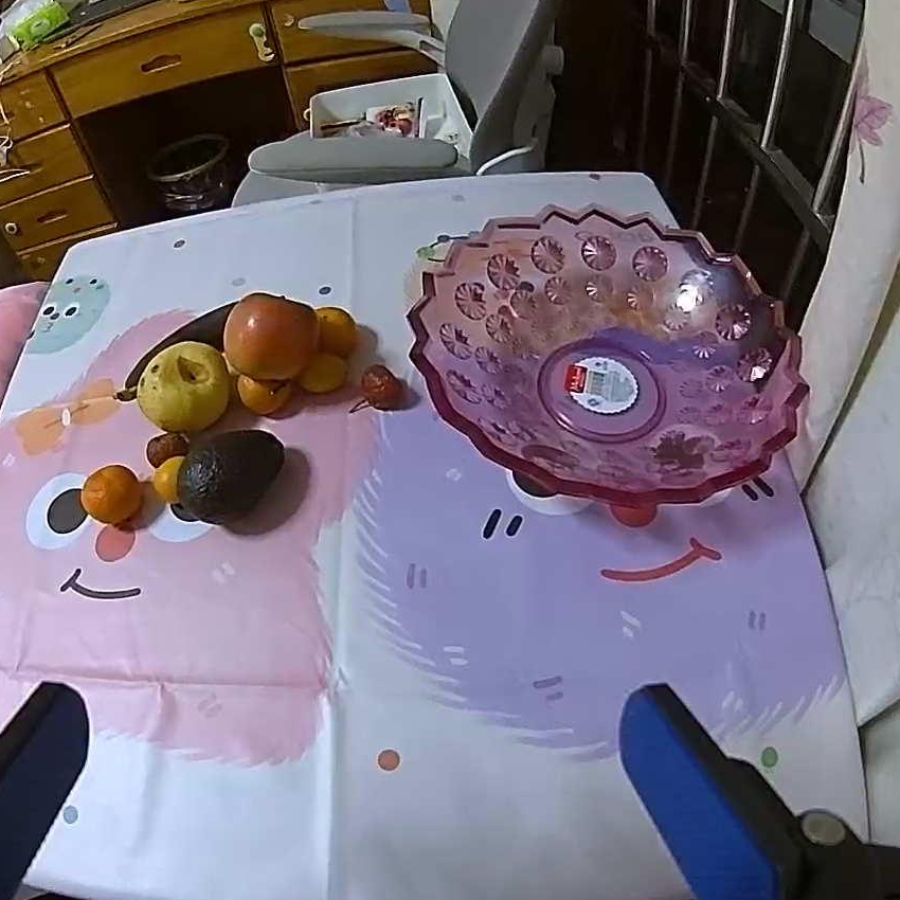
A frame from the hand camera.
Estimate the apple at (x=272, y=334)'s real width, not how big it looks in the image.
6.6 cm
How far does the apple at (x=272, y=334) sit from the pink bowl at (x=607, y=357)?
25.3 cm
what depth is the smaller orange at (x=113, y=496) at
44.2 cm
